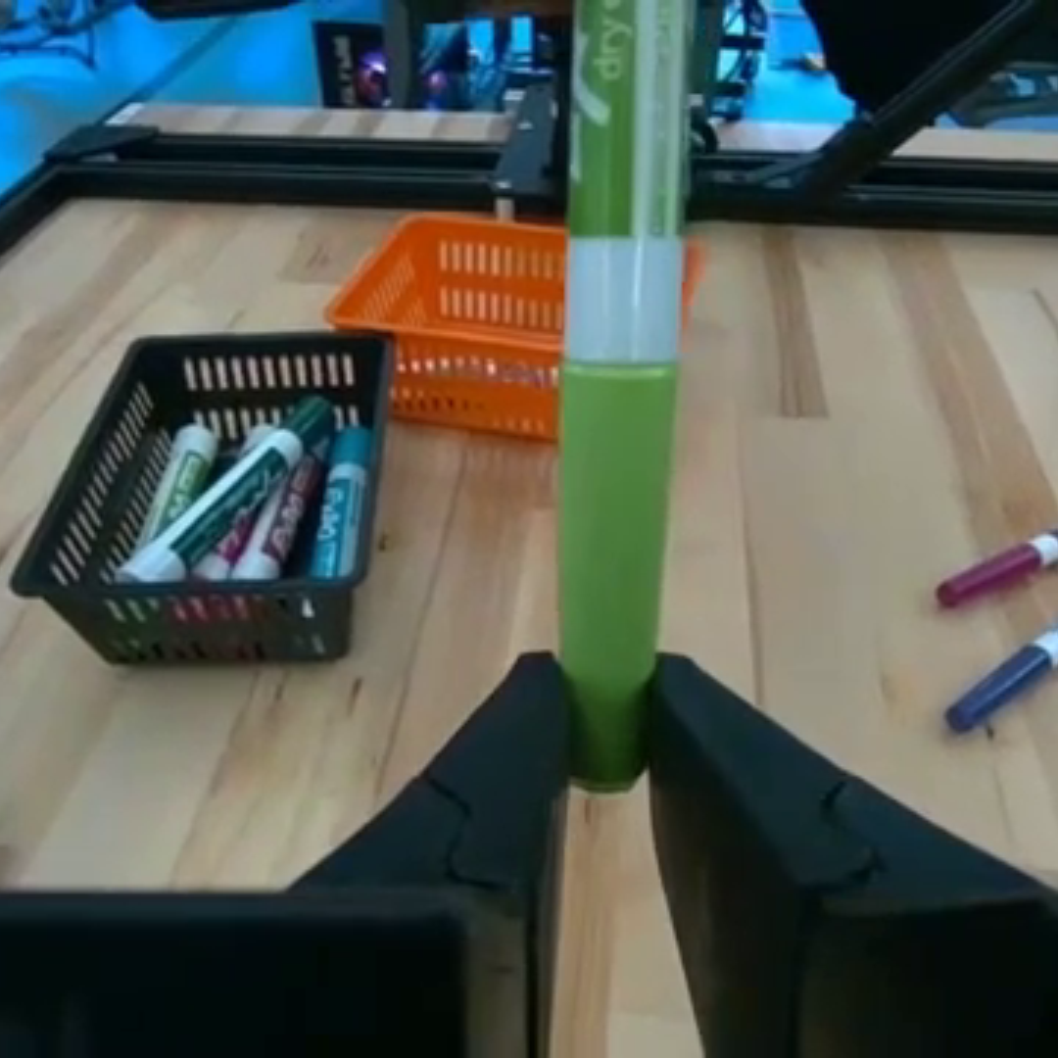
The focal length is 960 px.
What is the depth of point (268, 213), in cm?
63.3
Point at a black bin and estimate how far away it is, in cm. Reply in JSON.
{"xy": [213, 380], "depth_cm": 41.5}
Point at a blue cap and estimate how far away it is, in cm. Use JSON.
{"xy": [336, 456], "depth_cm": 40.0}
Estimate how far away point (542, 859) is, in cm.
6.5
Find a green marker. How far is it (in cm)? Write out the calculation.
Location: (624, 427)
Endpoints: (564, 392), (675, 396)
Apparent span = sqrt((675 - 564)^2 + (396 - 392)^2) = 111 px
True span: about 1.1 cm
Distance = focal length * true span / apparent span = 960 * 1.1 / 111 = 9.5 cm
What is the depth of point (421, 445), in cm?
43.8
